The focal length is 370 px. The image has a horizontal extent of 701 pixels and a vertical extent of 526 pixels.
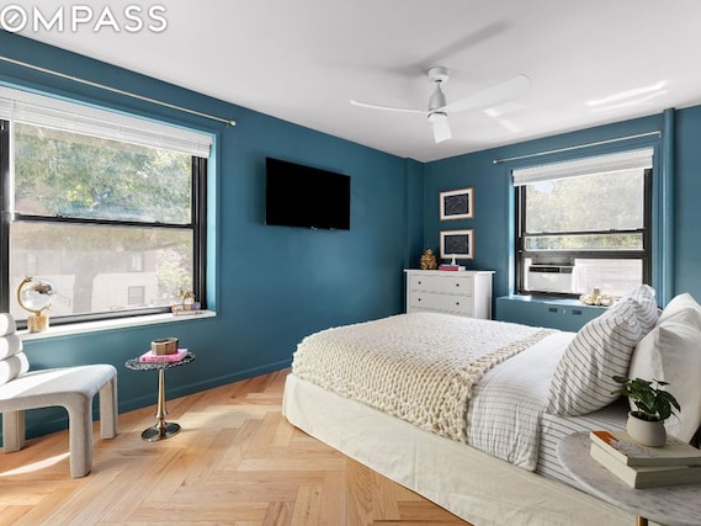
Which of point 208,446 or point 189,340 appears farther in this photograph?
point 189,340

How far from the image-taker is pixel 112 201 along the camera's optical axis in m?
2.79

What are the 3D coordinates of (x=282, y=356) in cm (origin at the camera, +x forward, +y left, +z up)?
(365, 66, -92)

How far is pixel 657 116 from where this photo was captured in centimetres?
322

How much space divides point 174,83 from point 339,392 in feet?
8.60

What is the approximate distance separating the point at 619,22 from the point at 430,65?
1.07 meters

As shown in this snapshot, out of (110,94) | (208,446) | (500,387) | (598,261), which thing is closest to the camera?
(500,387)

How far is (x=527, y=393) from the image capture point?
149cm

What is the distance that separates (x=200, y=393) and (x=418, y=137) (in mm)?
3270

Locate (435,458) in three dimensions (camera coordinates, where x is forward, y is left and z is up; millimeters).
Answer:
(1701, -398, -911)

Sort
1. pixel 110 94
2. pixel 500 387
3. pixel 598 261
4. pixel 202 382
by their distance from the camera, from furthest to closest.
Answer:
pixel 598 261 → pixel 202 382 → pixel 110 94 → pixel 500 387

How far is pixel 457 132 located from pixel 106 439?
12.8 ft

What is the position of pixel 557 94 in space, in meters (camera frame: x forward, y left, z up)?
(2.90, -1.66, 1.35)

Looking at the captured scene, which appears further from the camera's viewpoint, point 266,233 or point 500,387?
point 266,233

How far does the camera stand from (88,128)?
8.36 ft

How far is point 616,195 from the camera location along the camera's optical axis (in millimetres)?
3615

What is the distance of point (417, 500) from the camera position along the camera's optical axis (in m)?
1.73

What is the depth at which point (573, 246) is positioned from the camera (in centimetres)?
387

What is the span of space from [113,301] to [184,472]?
1512 millimetres

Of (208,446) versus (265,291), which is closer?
(208,446)

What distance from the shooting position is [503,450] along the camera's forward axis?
1.47 m

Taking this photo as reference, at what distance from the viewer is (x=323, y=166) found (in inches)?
156

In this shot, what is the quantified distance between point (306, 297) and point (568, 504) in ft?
9.39
